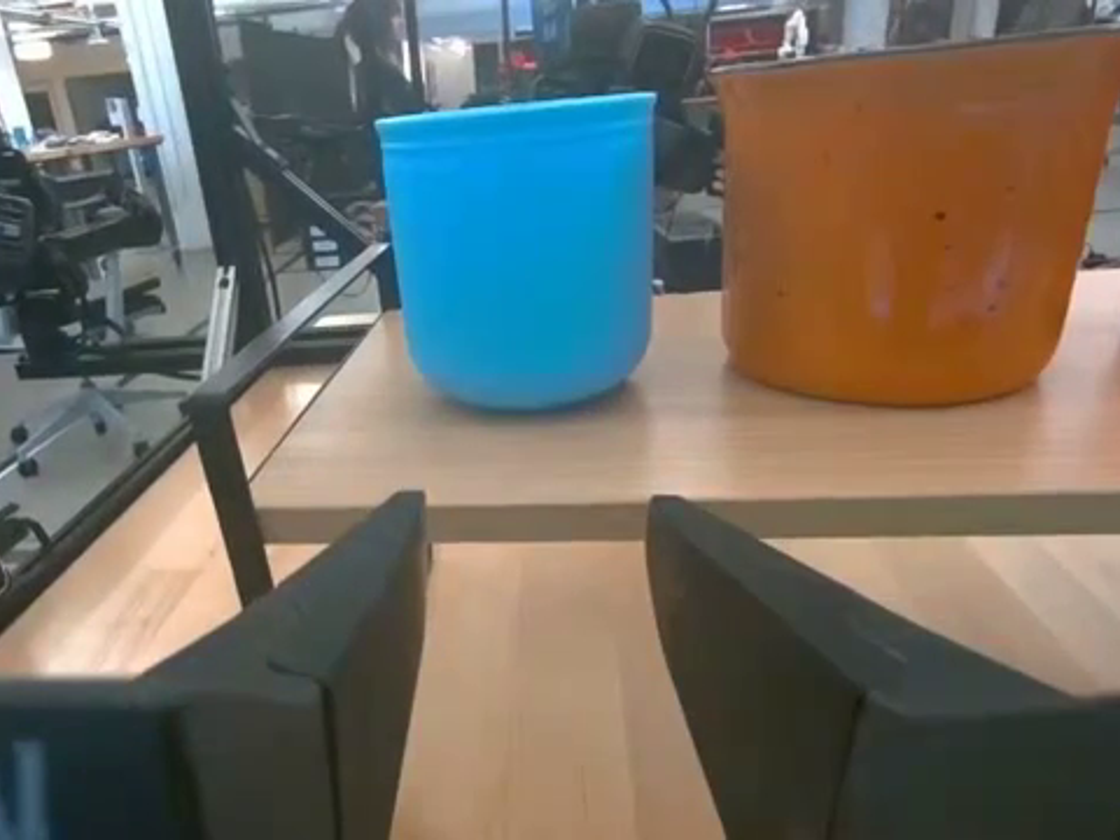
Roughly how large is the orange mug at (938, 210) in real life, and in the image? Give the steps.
True size ≈ 9.6 cm
Opposite edges: (933, 48), (946, 402)
Size in the image = √((946 − 933)² + (402 − 48)²) = 354 px
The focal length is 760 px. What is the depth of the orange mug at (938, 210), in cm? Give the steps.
Distance = focal length × true size / size in the image = 760 × 9.6 / 354 = 20.6 cm
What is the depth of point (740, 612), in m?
0.08
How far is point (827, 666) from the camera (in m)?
0.06
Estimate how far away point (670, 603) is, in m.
0.10
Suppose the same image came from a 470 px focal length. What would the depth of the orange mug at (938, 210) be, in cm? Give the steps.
Distance = focal length × true size / size in the image = 470 × 9.6 / 354 = 12.7 cm
